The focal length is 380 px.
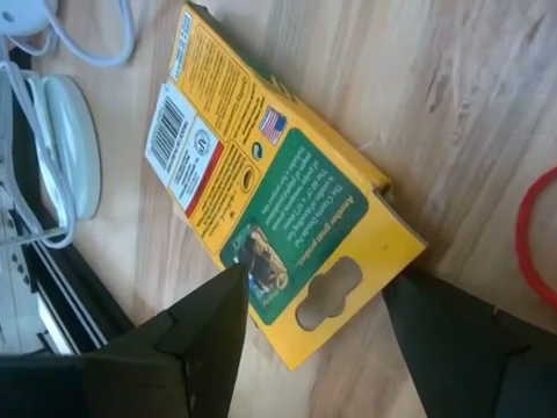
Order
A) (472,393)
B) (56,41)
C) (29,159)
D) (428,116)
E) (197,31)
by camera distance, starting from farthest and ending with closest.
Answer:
(29,159) > (56,41) > (197,31) > (428,116) > (472,393)

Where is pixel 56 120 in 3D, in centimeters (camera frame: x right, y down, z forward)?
(-14.7, -5.9, 25.1)

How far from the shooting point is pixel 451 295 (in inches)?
3.16

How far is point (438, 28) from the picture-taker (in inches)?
3.40

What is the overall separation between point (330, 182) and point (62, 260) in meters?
0.28

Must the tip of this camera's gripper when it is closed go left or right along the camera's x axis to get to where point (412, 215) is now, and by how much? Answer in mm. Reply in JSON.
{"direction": "right", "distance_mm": 22}

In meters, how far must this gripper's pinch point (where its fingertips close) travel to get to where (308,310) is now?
0.01

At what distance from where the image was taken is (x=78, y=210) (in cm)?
26.0

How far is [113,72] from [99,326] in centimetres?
16.6

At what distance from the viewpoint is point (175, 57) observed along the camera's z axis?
139mm

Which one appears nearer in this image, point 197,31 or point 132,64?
point 197,31

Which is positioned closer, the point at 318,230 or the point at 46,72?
the point at 318,230

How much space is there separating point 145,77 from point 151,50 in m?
0.01

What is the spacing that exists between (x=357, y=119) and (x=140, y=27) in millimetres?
129

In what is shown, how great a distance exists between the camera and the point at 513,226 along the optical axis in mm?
82

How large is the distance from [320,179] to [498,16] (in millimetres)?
54

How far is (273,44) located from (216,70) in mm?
20

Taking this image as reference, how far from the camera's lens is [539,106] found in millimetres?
75

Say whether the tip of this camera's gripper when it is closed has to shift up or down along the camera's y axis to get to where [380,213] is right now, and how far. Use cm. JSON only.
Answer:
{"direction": "up", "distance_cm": 1.9}

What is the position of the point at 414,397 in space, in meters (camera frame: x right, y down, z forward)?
(0.040, 0.056, 0.108)

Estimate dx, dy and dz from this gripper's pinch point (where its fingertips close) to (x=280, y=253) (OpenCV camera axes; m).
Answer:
(-0.013, -0.006, 0.009)

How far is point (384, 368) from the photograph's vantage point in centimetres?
11.4

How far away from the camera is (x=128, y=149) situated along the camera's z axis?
0.694 feet

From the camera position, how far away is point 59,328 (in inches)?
12.59

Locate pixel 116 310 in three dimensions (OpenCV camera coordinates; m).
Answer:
(-0.114, 0.071, 0.265)

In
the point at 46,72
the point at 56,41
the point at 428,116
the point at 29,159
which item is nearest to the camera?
the point at 428,116

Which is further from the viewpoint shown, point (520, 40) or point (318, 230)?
point (318, 230)
